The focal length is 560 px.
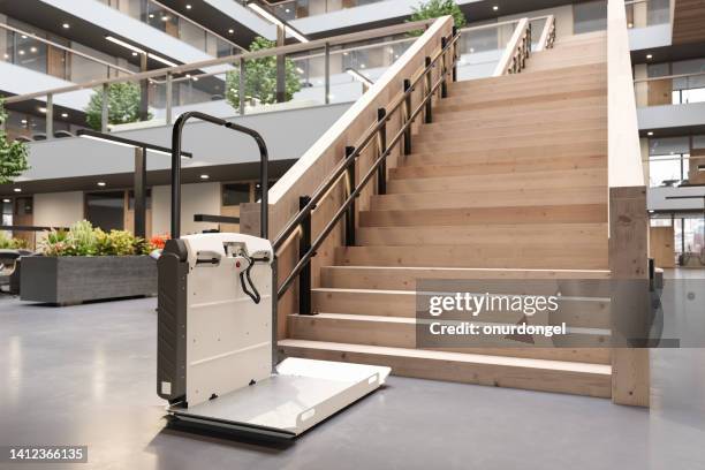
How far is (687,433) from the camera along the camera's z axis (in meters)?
2.20

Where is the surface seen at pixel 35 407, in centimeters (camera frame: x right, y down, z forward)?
(-147, 80, 259)

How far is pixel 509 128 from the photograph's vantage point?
17.3 feet

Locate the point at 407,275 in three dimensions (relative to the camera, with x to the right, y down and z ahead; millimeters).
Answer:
(365, 273, 3740)

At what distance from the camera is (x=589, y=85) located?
5.82 metres

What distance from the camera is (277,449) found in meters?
2.08

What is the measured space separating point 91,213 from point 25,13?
6432 millimetres

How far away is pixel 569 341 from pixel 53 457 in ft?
7.96

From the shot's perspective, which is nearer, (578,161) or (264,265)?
(264,265)

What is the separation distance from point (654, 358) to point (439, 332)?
1489 mm

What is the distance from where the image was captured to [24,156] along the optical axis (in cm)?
1020

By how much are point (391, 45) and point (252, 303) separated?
318 inches

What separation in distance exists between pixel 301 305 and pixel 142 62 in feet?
55.9

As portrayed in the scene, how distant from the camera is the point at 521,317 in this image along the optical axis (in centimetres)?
318

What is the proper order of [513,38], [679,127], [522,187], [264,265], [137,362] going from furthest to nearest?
[679,127] → [513,38] → [522,187] → [137,362] → [264,265]

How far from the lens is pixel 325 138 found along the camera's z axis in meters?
4.27

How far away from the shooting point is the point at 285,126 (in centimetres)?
930

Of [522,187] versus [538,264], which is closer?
[538,264]

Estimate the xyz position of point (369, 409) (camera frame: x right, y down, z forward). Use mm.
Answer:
(76, 792, 2545)

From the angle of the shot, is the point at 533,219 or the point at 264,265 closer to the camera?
the point at 264,265

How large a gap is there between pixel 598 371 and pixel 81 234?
21.8 feet

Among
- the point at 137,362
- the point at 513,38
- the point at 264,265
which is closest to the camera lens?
the point at 264,265

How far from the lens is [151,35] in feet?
60.4
